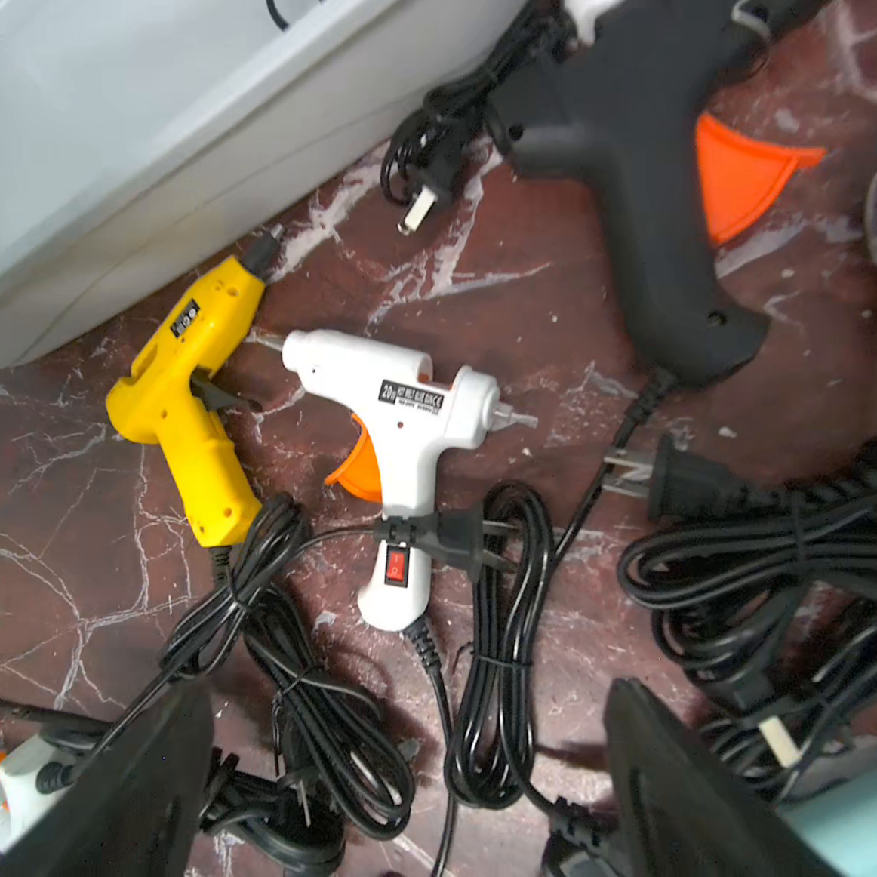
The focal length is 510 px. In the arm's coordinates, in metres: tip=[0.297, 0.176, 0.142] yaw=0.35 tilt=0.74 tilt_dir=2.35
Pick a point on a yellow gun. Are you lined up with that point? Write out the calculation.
Yellow gun: pixel (161, 403)
Spot straight below the gripper: (508, 613)
Error right in the picture ≈ -0.173 m
Error up in the picture ≈ 0.088 m
Picture right, in the arm's axes = (cos(yaw), sin(yaw)) = (cos(0.35), sin(0.35)) = (0.939, 0.343)
Picture up, in the arm's axes = (-sin(yaw), cos(yaw)) = (-0.343, 0.939)
Move = error right · picture right + error up · picture up = -0.173 · (0.939, 0.343) + 0.088 · (-0.343, 0.939) = (-0.193, 0.023) m
New position = tip + move = (0.297, 0.176) + (-0.193, 0.023) = (0.104, 0.199) m
Length of the move = √((-0.193)² + 0.023²) = 0.194 m
Lined up (within 0.02 m)? 0.194 ≥ 0.02, so no
